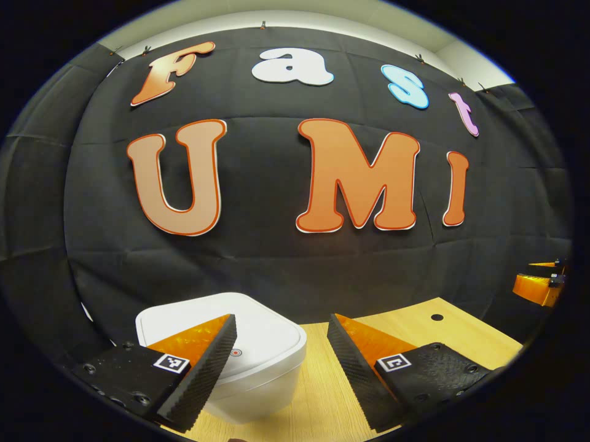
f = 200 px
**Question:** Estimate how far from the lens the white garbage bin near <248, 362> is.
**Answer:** About 17 cm

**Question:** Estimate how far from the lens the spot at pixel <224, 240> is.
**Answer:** About 46 cm

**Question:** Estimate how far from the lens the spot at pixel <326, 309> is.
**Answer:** About 57 cm

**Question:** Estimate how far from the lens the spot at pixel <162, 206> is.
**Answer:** About 41 cm

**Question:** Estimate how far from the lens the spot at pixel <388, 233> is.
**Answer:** About 50 cm

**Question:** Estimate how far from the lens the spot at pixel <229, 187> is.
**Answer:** About 42 cm

